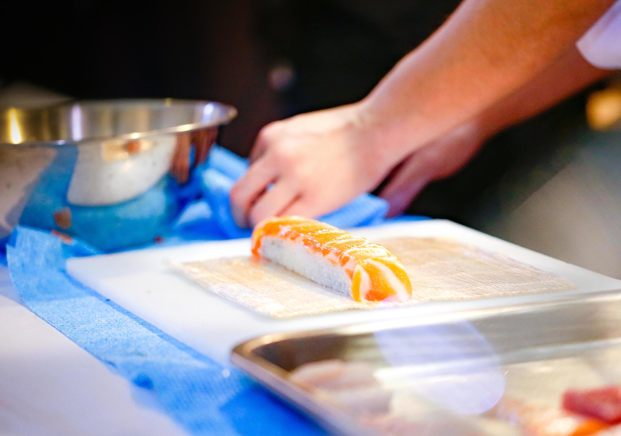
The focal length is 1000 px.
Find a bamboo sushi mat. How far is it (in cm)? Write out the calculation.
Pixel: (417, 259)
Edge pixels: (175, 269), (569, 281)
Apparent size = sqrt((569 - 175)**2 + (281 - 269)**2) = 394 px
Real size ~ 27.1 cm
Depth = focal length * real size / apparent size = 1000 * 27.1 / 394 = 68.8 cm
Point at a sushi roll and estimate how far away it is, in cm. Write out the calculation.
Pixel: (331, 258)
Edge pixels: (254, 229), (411, 288)
Apparent size = sqrt((411 - 254)**2 + (288 - 229)**2) = 168 px
Real size ~ 11.2 cm
Depth = focal length * real size / apparent size = 1000 * 11.2 / 168 = 66.7 cm
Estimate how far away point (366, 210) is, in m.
0.893
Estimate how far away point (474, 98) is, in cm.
88.1
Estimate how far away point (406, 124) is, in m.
0.905
